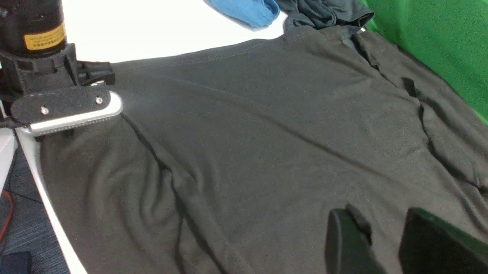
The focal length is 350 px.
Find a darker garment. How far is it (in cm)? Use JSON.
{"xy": [272, 130], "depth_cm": 51.6}
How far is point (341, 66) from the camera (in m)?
0.66
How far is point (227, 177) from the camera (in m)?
0.45
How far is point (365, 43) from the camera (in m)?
0.71
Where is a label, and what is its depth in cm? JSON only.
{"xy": [41, 41], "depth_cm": 30.6}
